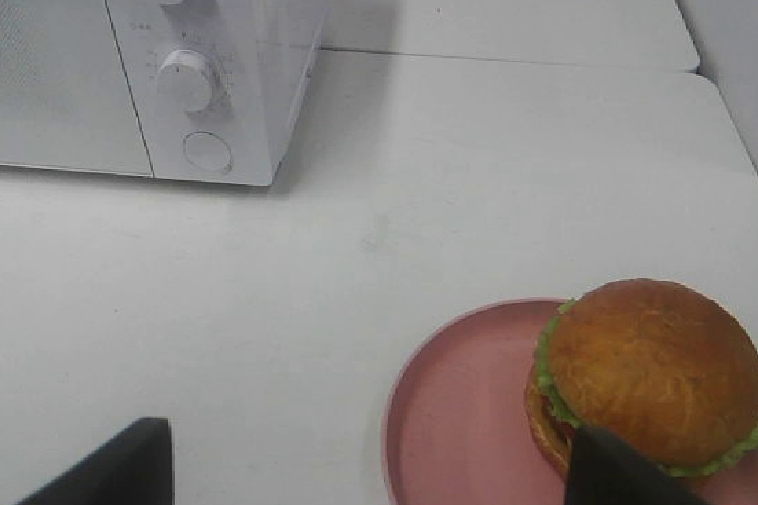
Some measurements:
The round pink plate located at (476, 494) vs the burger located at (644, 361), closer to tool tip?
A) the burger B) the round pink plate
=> A
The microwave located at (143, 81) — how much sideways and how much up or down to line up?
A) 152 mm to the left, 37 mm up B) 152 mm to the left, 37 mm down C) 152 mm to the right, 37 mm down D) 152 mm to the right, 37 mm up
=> A
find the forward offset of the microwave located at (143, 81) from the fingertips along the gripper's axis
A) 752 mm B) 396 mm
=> B
